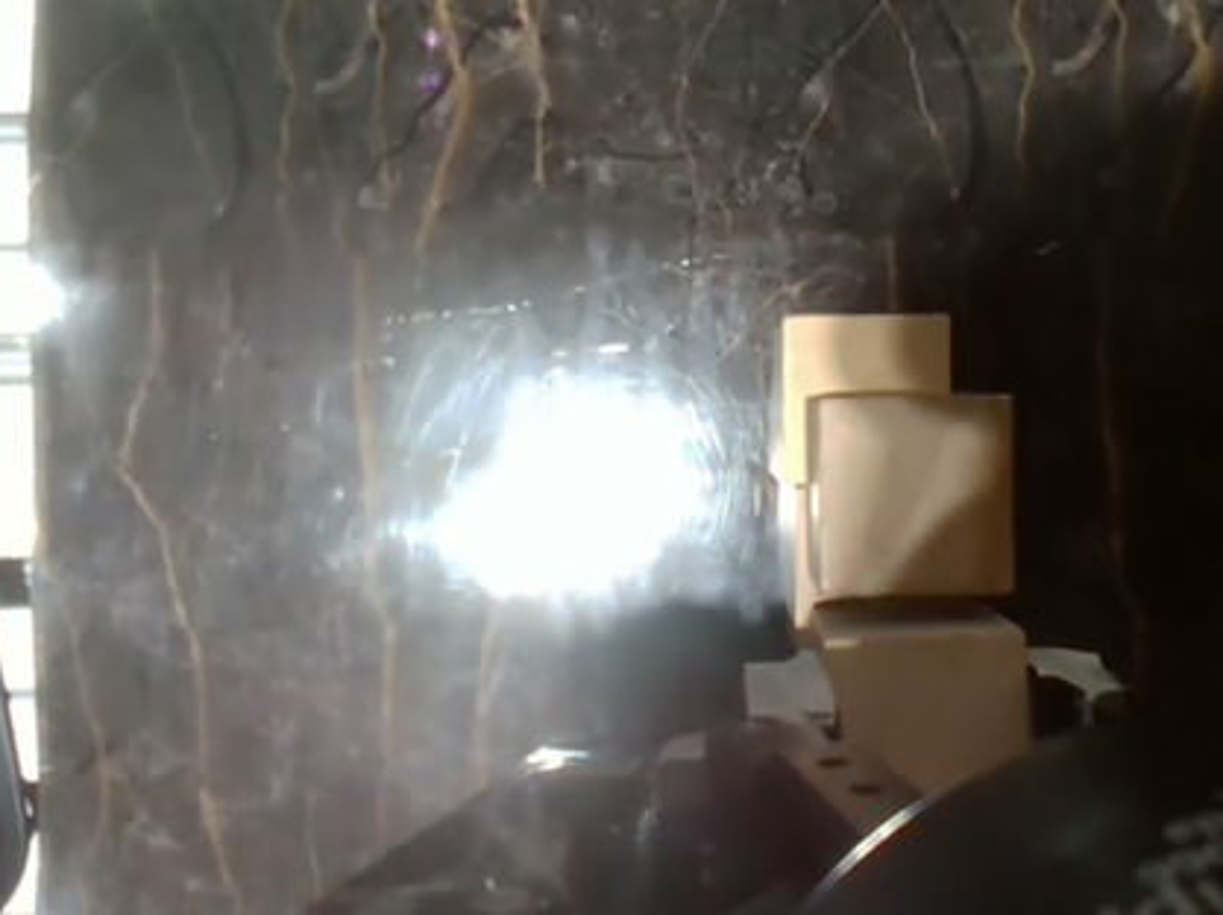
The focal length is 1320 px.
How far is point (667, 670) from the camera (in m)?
0.261
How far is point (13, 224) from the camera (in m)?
0.268
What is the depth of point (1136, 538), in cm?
26.0
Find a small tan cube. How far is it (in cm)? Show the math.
Position in the image: (913, 456)
Edges: (809, 498), (1009, 493)
Apparent size = sqrt((1009 - 809)^2 + (498 - 493)^2) = 200 px
True size: about 3.0 cm
Depth = focal length * true size / apparent size = 1320 * 3.0 / 200 = 19.8 cm
